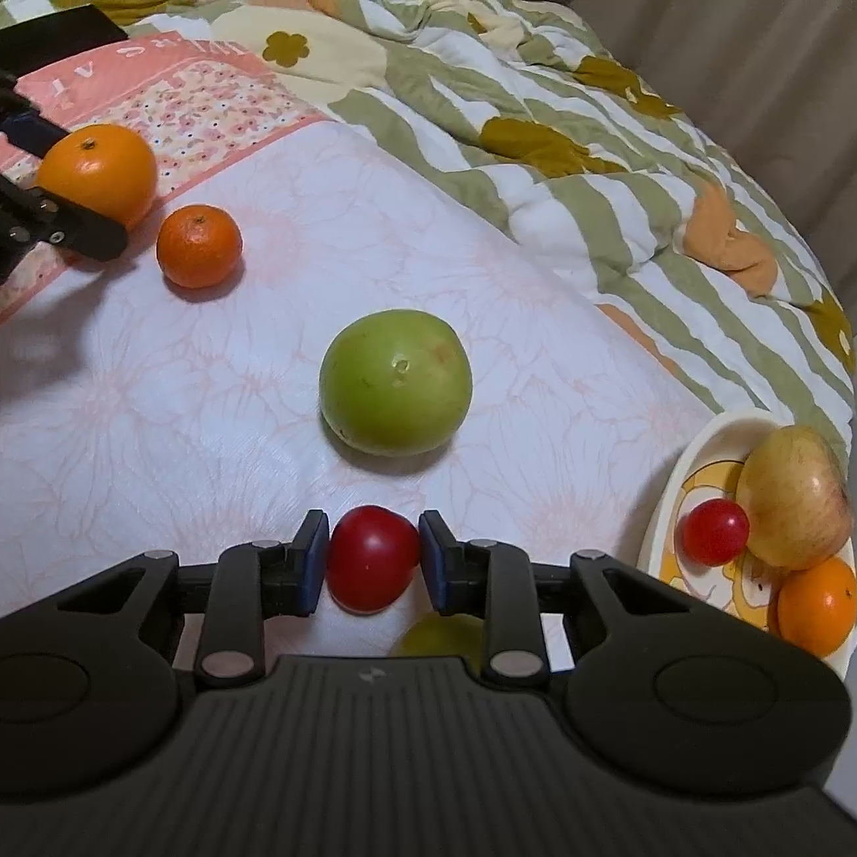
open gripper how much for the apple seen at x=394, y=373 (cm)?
5.1 cm
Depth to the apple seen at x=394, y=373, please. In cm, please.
15.3 cm
